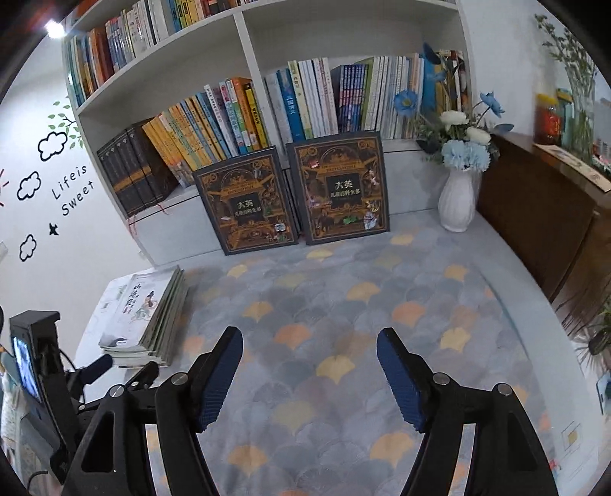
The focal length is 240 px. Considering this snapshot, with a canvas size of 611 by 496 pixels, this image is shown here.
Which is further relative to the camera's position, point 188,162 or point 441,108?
point 188,162

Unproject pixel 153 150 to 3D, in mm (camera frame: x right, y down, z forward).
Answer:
(-396, -303, 452)

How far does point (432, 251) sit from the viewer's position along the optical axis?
0.445m

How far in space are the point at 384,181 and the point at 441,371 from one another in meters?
0.391

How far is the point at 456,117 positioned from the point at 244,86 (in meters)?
0.462

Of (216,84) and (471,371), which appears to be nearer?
(471,371)

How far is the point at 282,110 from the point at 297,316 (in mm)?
442

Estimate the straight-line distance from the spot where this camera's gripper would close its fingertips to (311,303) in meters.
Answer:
0.287

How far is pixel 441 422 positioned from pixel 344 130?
58.7 cm

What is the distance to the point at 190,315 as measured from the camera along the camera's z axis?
45.3 cm

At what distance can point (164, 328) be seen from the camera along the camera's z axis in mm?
382

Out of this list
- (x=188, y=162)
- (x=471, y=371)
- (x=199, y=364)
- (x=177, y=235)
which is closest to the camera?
(x=199, y=364)

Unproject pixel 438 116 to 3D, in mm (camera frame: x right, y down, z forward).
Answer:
(287, -334, 379)

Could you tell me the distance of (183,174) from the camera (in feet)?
1.692

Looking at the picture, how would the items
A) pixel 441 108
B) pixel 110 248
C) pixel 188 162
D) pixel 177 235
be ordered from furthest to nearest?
pixel 110 248, pixel 177 235, pixel 188 162, pixel 441 108

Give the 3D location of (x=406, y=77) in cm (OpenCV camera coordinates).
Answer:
(23.1, -44.5, 37.5)

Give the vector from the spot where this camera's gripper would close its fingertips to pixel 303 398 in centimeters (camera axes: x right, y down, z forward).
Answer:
(-0.6, 14.1, 15.8)

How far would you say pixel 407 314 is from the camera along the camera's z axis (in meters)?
0.350

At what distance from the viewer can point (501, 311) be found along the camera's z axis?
29.9cm

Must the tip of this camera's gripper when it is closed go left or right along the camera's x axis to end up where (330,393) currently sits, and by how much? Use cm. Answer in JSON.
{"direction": "right", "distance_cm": 3.0}

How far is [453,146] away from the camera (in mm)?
360

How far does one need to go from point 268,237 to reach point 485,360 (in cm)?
51.2

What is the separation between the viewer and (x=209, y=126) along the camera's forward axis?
444mm

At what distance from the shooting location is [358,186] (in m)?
0.477

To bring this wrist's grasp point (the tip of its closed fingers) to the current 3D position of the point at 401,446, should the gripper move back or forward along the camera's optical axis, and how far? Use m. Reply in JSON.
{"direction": "forward", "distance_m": 0.078}

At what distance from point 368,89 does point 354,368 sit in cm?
56.6

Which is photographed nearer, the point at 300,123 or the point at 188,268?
the point at 300,123
